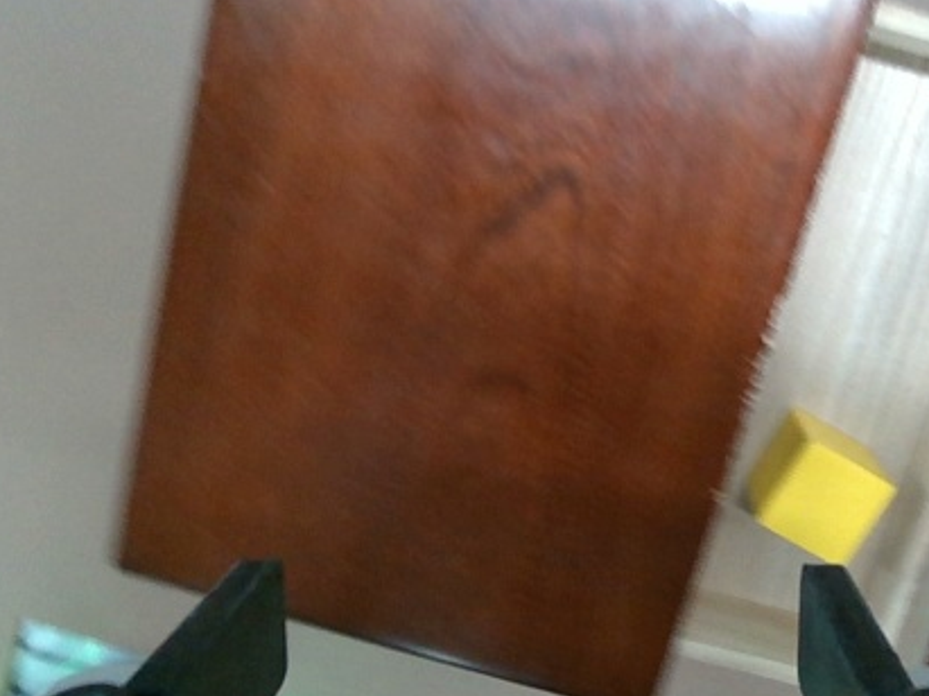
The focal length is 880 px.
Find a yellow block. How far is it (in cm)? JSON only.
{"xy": [819, 489], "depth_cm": 40.9}
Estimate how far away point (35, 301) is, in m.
0.597
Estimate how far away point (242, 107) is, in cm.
35.7
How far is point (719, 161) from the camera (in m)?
0.350
